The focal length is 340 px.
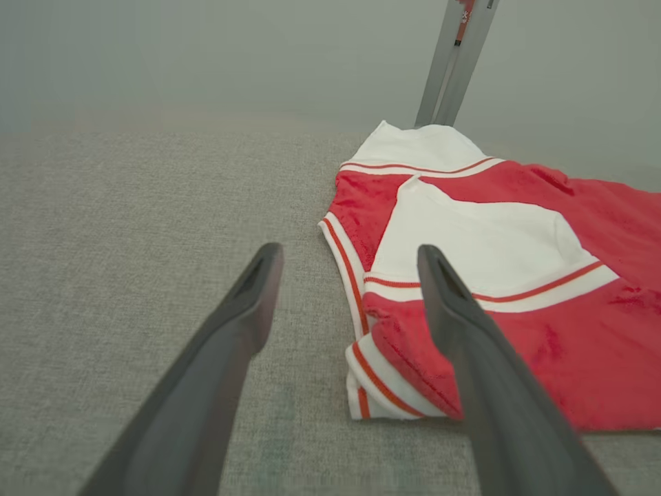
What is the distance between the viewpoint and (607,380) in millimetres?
164

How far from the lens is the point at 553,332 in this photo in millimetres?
178

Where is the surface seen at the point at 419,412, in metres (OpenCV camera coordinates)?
(0.038, 0.070, 0.143)

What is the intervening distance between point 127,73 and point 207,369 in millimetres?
757

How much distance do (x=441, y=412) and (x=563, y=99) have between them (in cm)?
72.2

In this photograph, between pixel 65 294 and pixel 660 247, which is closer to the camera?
pixel 65 294

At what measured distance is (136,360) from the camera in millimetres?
162

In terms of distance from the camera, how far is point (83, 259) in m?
0.200

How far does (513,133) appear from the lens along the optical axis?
673mm

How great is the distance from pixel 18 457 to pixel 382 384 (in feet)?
0.496

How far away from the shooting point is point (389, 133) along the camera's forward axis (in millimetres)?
358

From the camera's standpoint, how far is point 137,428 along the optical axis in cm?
5.8

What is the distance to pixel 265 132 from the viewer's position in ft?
1.098

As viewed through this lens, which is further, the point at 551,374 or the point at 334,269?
the point at 334,269

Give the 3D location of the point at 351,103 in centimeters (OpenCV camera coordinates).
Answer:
(4.2, -28.7, 65.2)

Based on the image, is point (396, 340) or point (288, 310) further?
point (288, 310)

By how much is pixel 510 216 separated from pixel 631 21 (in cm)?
60.1

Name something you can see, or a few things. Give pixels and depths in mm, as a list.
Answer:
- garment (587,276): 195 mm
